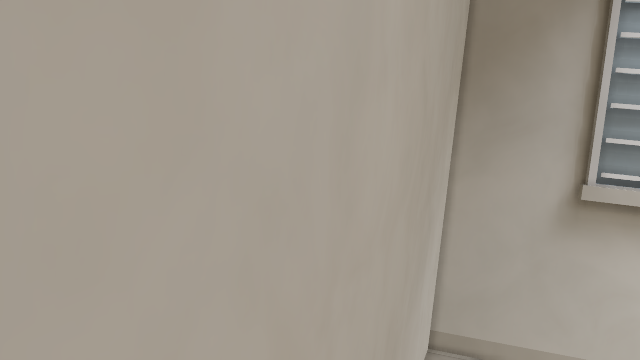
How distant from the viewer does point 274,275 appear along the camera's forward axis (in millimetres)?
575

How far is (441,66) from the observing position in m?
1.819

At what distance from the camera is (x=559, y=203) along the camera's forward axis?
256.7 centimetres

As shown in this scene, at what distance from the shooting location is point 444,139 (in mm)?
2242

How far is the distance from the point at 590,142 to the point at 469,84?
0.565 m

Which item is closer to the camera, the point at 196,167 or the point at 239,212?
the point at 196,167

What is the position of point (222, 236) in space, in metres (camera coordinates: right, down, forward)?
(-0.074, 0.043, 0.451)

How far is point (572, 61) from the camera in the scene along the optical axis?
2.526 meters

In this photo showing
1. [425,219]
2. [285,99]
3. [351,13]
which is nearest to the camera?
[285,99]

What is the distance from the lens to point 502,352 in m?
2.665

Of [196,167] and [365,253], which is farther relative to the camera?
[365,253]

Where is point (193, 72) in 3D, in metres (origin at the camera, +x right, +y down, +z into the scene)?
(-0.081, -0.069, 0.379)

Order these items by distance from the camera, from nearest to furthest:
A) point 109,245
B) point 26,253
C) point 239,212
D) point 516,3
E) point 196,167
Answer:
point 26,253 < point 109,245 < point 196,167 < point 239,212 < point 516,3

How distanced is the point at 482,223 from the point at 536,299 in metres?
0.402

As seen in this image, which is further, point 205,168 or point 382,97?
point 382,97

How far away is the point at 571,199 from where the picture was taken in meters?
2.553

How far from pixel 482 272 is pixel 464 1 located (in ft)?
3.866

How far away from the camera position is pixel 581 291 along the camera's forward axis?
2.559 meters

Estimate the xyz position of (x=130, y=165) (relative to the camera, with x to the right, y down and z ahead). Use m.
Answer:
(-0.104, -0.008, 0.325)

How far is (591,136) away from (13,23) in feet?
8.581

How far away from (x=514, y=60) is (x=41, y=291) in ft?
8.469

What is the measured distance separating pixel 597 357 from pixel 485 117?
44.87 inches

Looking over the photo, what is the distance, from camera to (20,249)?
25.6 cm
